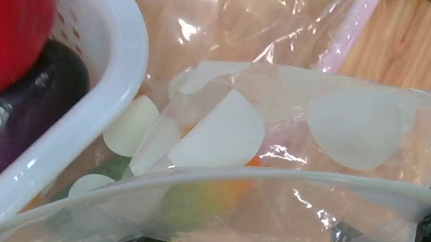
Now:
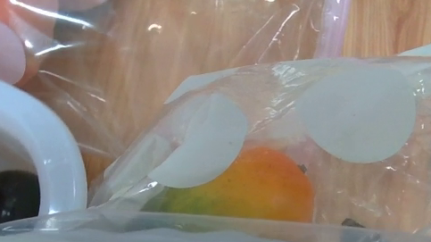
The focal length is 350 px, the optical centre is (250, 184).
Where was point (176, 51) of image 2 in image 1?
[213, 7]
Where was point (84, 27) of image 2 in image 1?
out of view
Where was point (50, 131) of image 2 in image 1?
[132, 20]
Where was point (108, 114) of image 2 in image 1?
hidden
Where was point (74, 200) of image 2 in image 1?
[134, 77]
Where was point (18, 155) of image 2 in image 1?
[69, 32]
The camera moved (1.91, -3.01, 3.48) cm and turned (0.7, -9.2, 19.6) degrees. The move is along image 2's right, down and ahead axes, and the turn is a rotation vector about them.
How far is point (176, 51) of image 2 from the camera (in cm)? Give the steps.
Same point in image 1: (213, 7)
Lens distortion: small
Corrected for the turn = (213, 7) rotated by (-0.7, 9.2, -19.6) degrees = (213, 28)
Disparity in x = 213 − 176 = 37 px
Pixels from centre = 213 − 250 = -37 px
Depth = (focal length × move right − pixels from centre × move ahead) / disparity = (350 × 1.91 − (-37) × 3.48) / 37 = (668.5 − (-128.76)) / 37 = 797.26 / 37 = 21.5 cm
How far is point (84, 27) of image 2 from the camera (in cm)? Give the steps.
Same point in image 1: out of view, so can't triangulate
Depth ≈ 21.7 cm
